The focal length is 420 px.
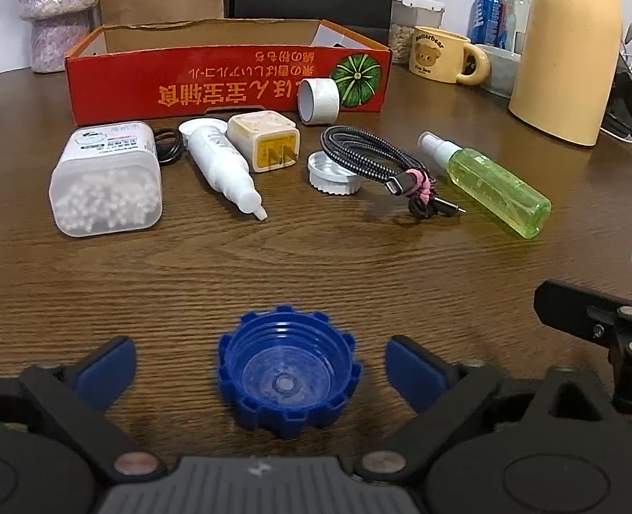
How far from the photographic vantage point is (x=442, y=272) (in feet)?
0.79

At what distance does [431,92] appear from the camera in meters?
0.55

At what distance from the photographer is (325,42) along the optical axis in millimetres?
549

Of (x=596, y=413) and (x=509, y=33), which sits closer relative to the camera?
(x=596, y=413)

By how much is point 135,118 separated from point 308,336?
0.32m

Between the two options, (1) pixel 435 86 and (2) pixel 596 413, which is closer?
(2) pixel 596 413

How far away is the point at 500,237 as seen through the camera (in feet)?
0.91

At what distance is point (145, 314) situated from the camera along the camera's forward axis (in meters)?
0.19

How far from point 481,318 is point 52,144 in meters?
0.37

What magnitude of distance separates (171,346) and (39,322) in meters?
0.07

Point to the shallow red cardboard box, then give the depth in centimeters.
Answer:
(227, 82), 37.6 centimeters

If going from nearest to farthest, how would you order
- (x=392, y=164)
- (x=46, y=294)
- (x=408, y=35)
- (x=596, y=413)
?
(x=596, y=413)
(x=46, y=294)
(x=392, y=164)
(x=408, y=35)

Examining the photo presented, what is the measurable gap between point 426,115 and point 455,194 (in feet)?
0.62

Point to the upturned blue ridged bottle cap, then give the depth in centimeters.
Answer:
(290, 377), 15.1 centimeters

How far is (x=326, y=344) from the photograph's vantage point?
0.16m

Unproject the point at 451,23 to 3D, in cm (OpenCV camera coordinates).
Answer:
(30.0, -48.1, 76.1)

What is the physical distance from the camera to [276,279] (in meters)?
0.22

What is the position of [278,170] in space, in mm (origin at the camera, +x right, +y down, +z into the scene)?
(-28, -65, 311)

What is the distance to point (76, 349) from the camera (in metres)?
0.17
